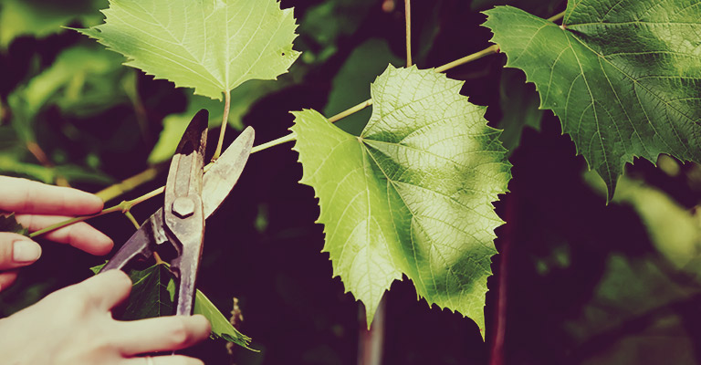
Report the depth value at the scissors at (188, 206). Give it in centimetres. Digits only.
32.6
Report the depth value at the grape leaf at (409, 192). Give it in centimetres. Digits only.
32.6
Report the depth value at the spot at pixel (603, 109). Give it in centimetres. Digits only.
32.9
